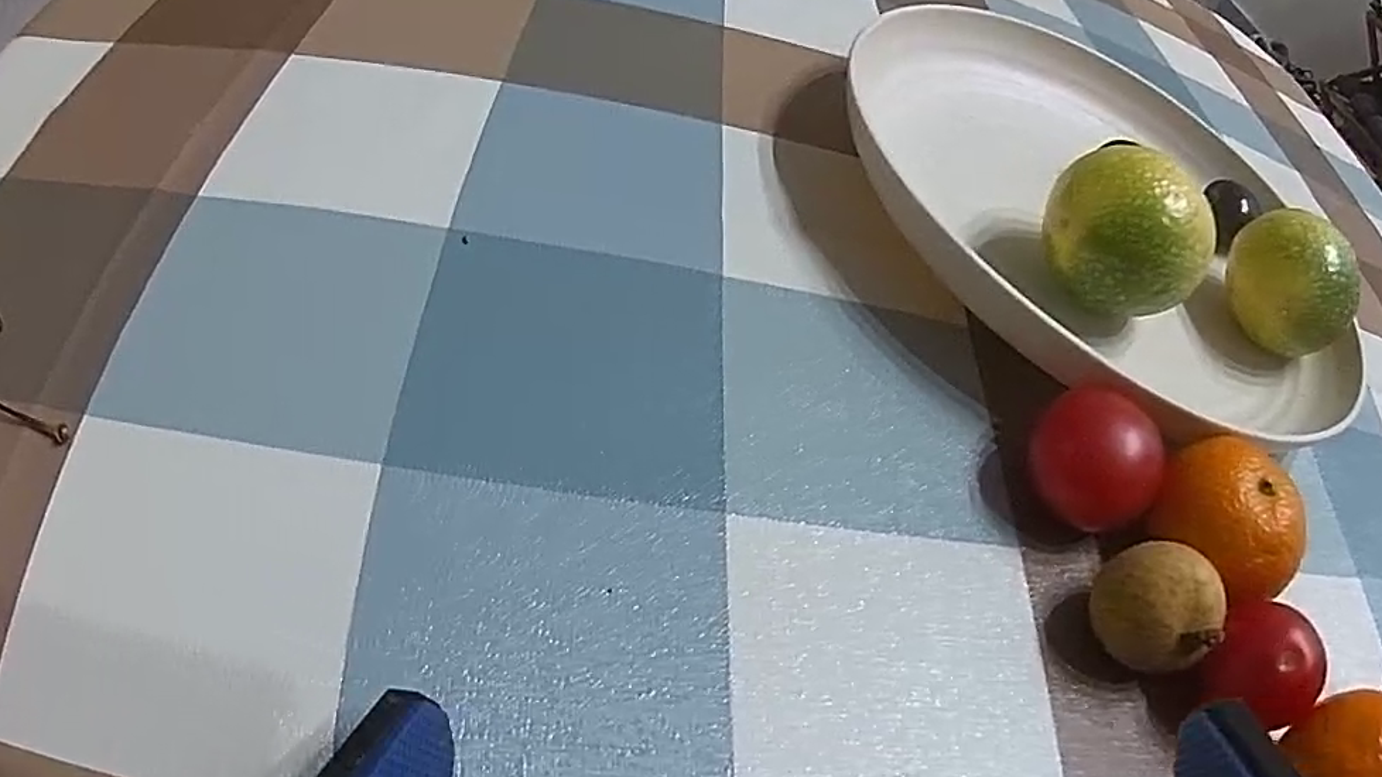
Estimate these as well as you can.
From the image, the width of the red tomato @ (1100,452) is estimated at 3.8 centimeters.
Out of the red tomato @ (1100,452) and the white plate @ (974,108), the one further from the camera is the white plate.
